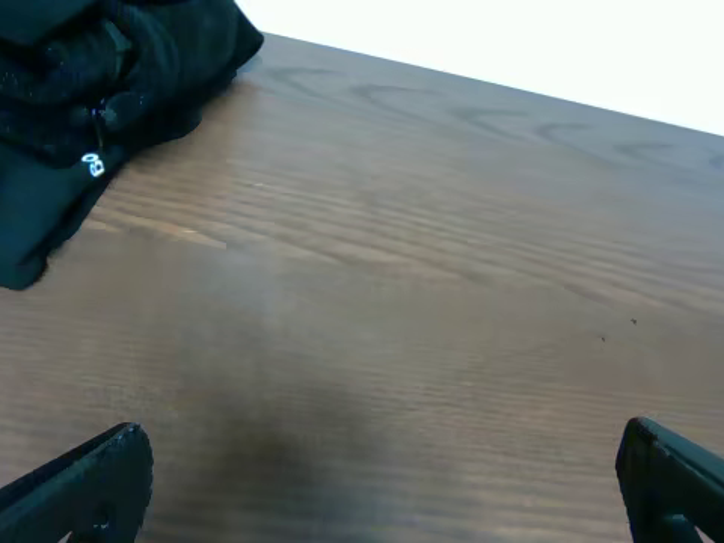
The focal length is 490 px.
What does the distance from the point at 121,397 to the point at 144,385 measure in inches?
0.43

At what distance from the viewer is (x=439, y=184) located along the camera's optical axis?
0.411 metres

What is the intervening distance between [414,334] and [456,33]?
1.368ft

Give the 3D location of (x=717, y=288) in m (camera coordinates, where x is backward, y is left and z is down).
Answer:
(-0.396, -0.296, 0.014)

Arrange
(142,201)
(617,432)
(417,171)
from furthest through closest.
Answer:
(417,171)
(142,201)
(617,432)

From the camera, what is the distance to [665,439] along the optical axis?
8.0 centimetres

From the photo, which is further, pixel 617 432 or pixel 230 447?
pixel 617 432

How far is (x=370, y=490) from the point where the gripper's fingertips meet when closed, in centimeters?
14.5

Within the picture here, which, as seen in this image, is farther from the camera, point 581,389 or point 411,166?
point 411,166

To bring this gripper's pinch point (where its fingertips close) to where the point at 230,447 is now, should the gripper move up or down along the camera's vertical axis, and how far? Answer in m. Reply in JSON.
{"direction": "down", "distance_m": 0.046}

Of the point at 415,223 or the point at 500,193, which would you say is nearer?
the point at 415,223

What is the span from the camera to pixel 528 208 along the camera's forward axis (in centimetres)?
41.6

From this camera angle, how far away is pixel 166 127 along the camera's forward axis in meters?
0.362

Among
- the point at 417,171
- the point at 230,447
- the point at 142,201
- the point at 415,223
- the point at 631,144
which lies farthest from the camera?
the point at 631,144

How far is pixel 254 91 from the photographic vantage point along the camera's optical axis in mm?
451

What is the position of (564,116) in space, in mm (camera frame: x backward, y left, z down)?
(-572, -240, -183)

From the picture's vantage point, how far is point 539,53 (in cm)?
57.7

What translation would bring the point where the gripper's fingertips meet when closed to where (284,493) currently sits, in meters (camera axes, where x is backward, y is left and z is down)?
(-0.120, 0.036, 0.064)

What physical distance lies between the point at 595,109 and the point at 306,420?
56.5 cm

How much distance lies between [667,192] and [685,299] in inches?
6.74

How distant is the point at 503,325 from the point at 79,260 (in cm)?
25.6

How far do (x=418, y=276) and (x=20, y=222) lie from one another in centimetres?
22.9

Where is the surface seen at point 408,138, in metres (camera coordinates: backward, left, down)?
(-0.455, -0.043, -0.124)

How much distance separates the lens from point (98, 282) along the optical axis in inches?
10.64

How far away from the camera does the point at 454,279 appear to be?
1.098ft

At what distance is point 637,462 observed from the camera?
0.286 ft

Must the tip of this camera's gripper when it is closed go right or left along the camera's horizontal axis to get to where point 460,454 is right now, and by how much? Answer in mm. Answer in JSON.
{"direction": "right", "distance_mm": 48}
